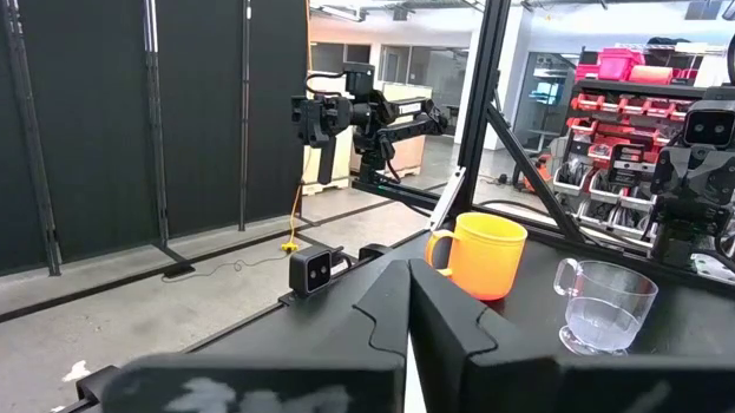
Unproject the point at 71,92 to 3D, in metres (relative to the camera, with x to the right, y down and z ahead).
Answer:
(-1.329, -0.511, 1.699)

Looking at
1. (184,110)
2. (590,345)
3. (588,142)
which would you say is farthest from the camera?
(588,142)

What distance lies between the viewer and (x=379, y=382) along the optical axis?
0.03 meters

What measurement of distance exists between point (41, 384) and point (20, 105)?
1.12 m

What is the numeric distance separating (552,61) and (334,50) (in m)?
2.68

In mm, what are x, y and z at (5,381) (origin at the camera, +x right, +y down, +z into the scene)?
(-1215, 587, 1268)

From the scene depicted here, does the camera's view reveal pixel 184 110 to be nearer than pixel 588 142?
Yes

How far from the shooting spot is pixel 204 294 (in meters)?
1.87

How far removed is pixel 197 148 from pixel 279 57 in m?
0.79

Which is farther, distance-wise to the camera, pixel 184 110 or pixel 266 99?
pixel 266 99

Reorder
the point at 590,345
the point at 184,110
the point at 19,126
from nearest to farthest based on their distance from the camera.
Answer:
the point at 590,345 → the point at 19,126 → the point at 184,110

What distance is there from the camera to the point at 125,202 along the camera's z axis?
198.9cm

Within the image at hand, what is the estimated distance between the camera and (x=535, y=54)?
4.40m

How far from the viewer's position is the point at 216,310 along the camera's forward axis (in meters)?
1.75

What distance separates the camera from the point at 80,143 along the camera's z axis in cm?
177.6

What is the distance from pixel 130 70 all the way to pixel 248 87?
2.145 ft

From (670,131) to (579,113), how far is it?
482 millimetres

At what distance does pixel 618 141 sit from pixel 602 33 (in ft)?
8.85

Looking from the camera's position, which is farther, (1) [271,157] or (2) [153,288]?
(1) [271,157]

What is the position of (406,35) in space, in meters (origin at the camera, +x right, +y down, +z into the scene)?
(0.484, -2.129, 4.757)

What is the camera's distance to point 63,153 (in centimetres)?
173.8

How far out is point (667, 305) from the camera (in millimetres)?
520

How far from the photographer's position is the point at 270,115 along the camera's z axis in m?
2.51
